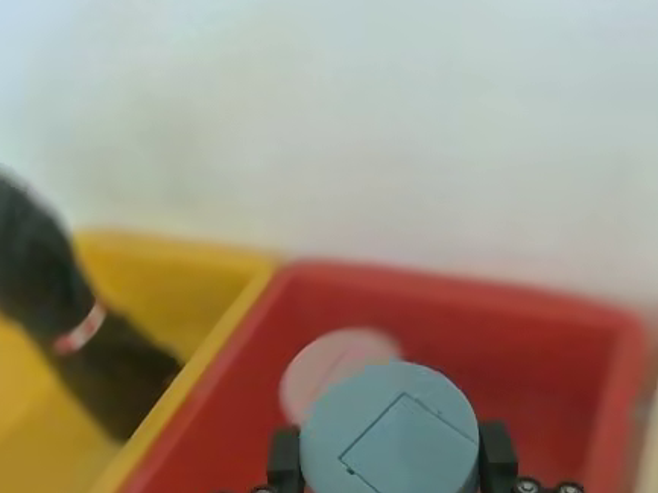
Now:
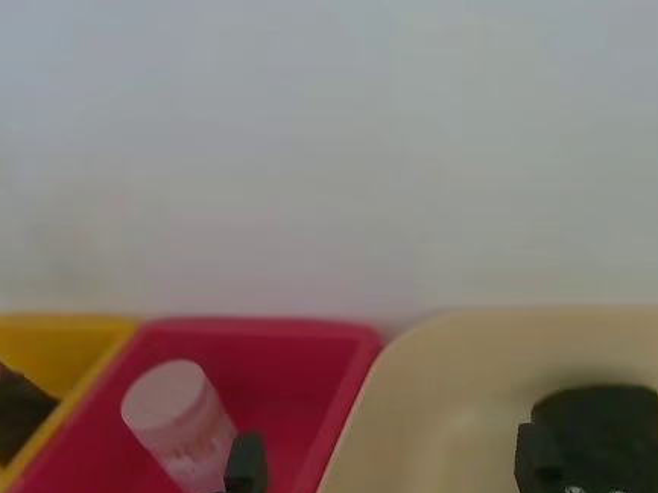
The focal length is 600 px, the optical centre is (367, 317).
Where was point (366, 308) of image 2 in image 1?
[627, 283]
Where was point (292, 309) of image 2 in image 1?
[505, 270]
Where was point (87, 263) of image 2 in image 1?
[218, 177]
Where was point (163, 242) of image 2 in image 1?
[338, 160]
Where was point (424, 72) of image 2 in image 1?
out of view
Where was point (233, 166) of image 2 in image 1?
[496, 54]
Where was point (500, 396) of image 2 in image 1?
out of view
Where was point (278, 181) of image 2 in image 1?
[567, 85]
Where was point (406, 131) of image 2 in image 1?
out of view
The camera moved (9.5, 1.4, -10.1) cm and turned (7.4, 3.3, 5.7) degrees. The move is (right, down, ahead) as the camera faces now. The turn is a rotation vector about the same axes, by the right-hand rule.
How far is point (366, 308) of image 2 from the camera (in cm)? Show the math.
Same point in image 1: (627, 283)
Lens distortion: small
Corrected for the turn = (627, 283) rotated by (-7.4, -3.3, -5.7) degrees = (586, 337)
Shift in x = 586 − 366 = 220 px
Pixels from centre = 586 − 367 = 219 px
Depth = (focal length × move right − pixels from centre × move ahead) ÷ shift = (600 × 9.5 − 219 × (-10.1)) ÷ 220 = (5700 − (-2211.9)) ÷ 220 = 7911.9 ÷ 220 = 36.0 cm
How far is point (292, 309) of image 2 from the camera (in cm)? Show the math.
Same point in image 1: (505, 270)
Lens distortion: small
Corrected for the turn = (505, 270) rotated by (-7.4, -3.3, -5.7) degrees = (467, 336)
Shift in x = 467 − 292 = 175 px
Pixels from centre = 467 − 367 = 100 px
Depth = (focal length × move right − pixels from centre × move ahead) ÷ shift = (600 × 9.5 − 100 × (-10.1)) ÷ 175 = (5700 − (-1010)) ÷ 175 = 6710 ÷ 175 = 38.3 cm
